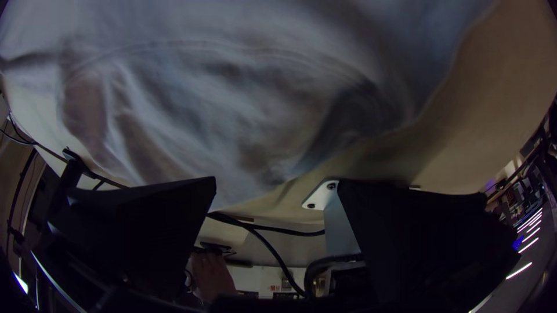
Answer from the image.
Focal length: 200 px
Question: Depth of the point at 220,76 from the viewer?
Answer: 0.076 meters from the camera.

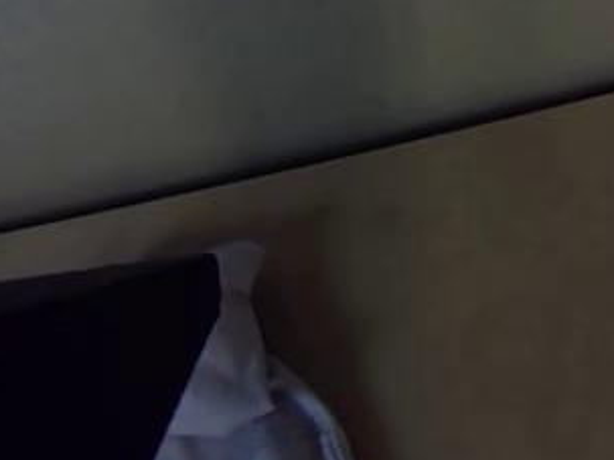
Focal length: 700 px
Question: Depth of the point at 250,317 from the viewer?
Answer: 0.311 meters from the camera.

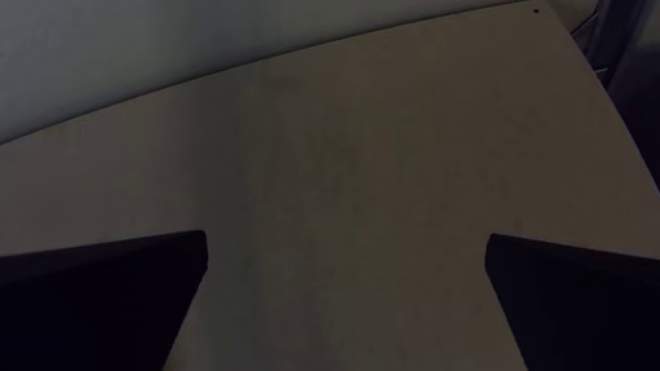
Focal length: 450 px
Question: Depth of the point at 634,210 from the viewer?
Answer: 0.317 meters from the camera.

